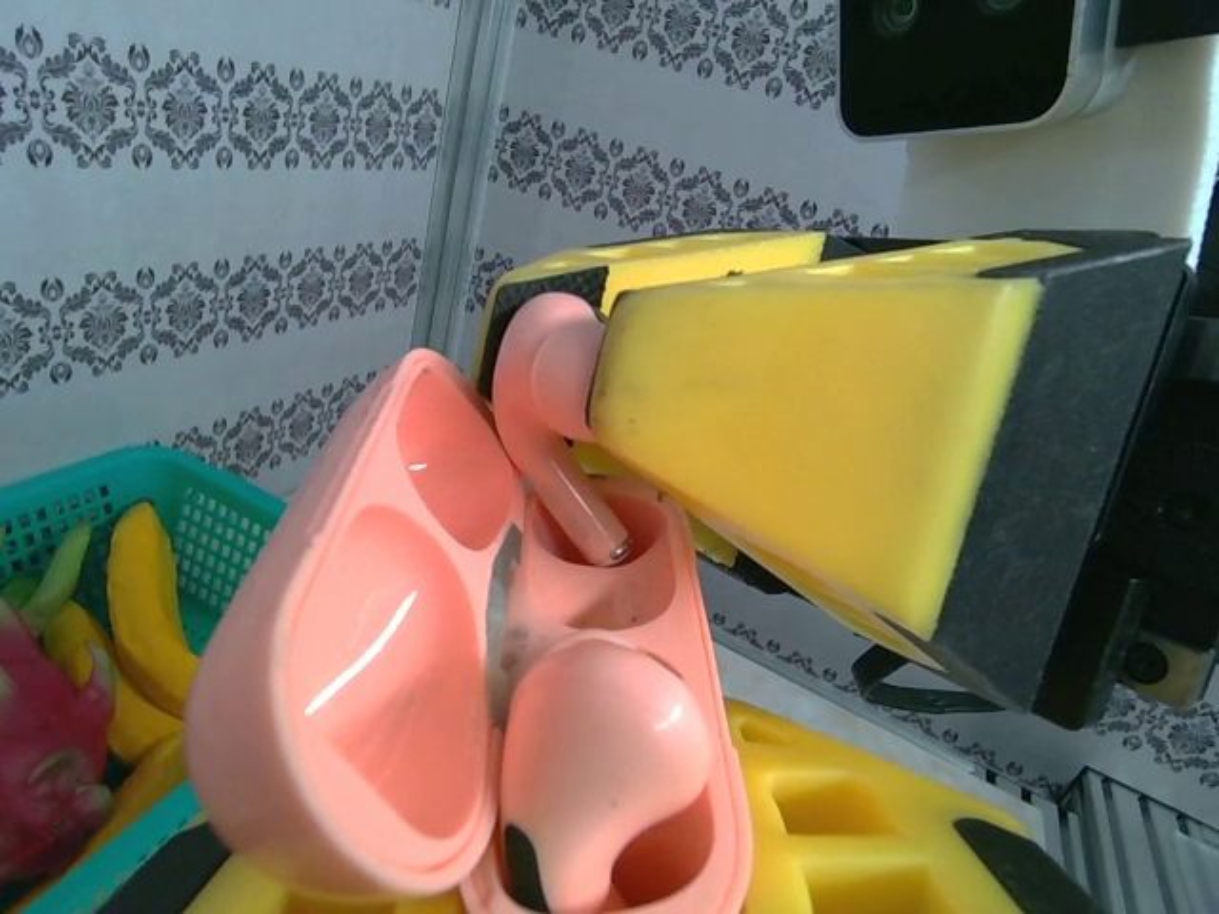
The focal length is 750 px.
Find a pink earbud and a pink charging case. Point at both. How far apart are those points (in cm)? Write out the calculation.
Pink earbud: pixel (547, 372), depth: about 7.7 cm
Pink charging case: pixel (410, 667), depth: about 5.8 cm
Difference across the image: about 2.7 cm
Depth difference = 7.7 - 5.8 = 1.9 cm
Straight-line distance = sqrt(difference across the image^2 + depth difference^2) = sqrt(2.7^2 + 1.9^2) = 3.3 cm
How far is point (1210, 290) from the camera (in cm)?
10.8
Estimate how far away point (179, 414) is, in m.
0.57
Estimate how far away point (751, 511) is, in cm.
7.1
